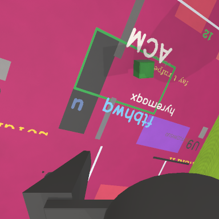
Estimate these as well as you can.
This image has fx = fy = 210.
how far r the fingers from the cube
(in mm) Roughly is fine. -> Something like 169 mm.
